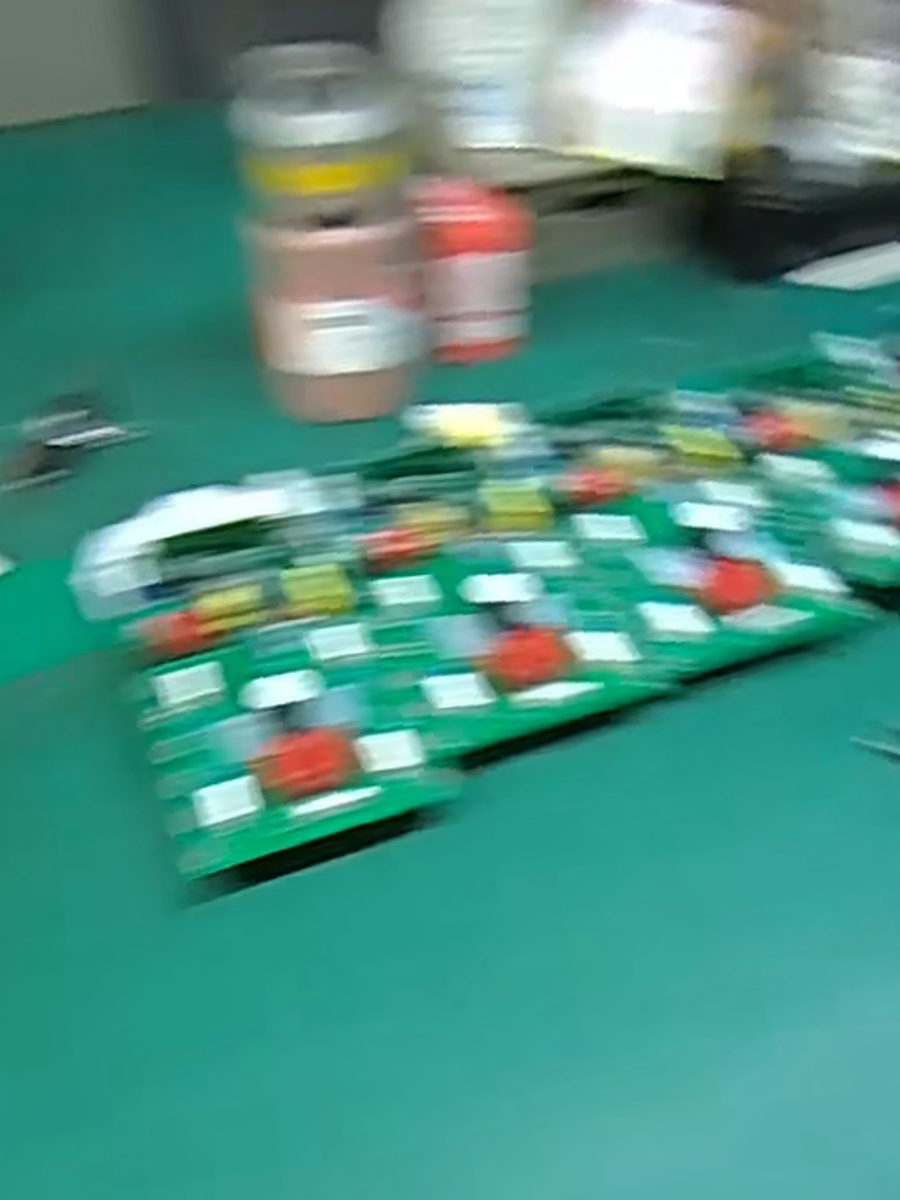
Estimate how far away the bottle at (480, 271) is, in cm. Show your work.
Opposite edges: (464, 177), (488, 362)
Real size ≈ 13.1 cm
Size in the image = √((488 - 464)² + (362 - 177)²) = 187 px
Focal length ≈ 1140 px
Depth = focal length × real size / size in the image = 1140 × 13.1 / 187 = 79.9 cm
